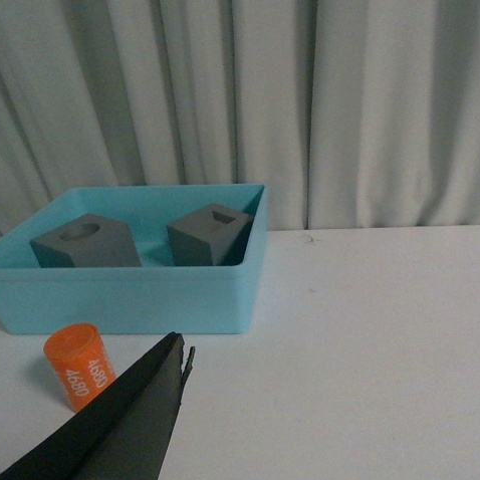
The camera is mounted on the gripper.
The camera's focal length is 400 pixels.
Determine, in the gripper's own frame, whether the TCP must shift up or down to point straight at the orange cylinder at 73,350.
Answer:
down
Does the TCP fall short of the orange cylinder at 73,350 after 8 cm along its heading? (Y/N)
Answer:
Y
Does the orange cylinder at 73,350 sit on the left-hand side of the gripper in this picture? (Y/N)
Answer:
Y
